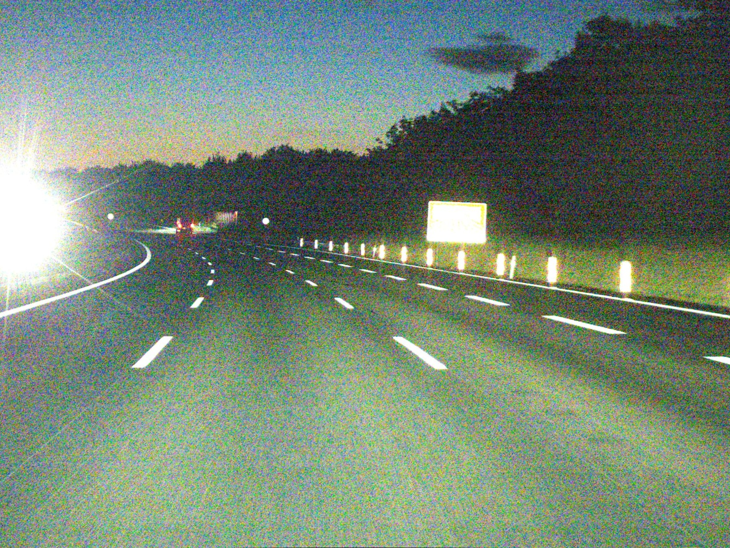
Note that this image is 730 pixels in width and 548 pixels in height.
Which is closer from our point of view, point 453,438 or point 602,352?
point 453,438

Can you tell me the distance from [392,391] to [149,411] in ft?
10.0

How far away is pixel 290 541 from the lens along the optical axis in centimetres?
809

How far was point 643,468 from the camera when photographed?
10863 mm

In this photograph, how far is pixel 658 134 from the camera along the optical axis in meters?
62.5

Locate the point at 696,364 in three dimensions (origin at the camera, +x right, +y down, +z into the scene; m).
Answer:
(4.25, 1.15, 20.12)

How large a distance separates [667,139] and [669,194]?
178 inches

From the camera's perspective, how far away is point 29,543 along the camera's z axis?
26.2 feet

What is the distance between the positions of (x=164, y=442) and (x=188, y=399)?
338 cm

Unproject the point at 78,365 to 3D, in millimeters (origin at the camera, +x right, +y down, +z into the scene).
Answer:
(-3532, 1114, 19246)

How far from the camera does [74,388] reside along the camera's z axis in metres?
16.1

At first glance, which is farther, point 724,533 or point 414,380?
point 414,380

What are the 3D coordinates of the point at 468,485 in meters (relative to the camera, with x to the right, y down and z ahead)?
(0.66, 1.34, 10.02)

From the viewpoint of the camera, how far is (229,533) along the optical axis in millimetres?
8335

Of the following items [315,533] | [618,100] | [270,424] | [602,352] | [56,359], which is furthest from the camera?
[618,100]

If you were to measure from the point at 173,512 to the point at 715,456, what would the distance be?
14.6 feet

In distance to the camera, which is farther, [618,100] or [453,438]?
[618,100]

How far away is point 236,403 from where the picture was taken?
14905 mm

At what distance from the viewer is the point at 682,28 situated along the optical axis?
7144 centimetres

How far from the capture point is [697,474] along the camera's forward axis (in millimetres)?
10576

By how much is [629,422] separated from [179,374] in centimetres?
620

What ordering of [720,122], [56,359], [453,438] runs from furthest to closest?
[720,122]
[56,359]
[453,438]

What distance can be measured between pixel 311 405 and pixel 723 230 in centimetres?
4188
